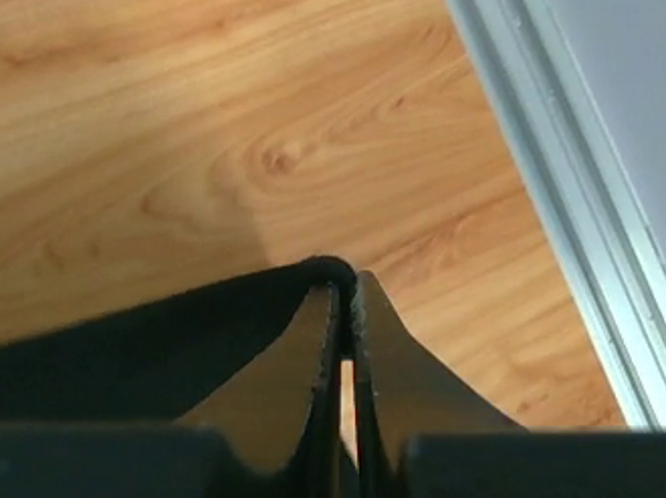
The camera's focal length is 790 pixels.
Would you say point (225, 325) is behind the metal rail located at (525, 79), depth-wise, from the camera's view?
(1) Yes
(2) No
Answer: (2) No
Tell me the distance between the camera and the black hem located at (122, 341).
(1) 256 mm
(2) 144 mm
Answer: (1) 256 mm
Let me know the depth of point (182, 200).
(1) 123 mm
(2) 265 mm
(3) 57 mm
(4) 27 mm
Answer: (2) 265 mm
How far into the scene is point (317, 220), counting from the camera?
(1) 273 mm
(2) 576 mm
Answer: (1) 273 mm
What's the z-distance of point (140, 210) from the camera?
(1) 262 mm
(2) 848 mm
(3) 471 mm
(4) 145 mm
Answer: (1) 262 mm
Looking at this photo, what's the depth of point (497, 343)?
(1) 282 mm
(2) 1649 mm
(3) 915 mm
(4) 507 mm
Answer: (1) 282 mm
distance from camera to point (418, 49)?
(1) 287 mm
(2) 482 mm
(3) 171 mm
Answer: (1) 287 mm
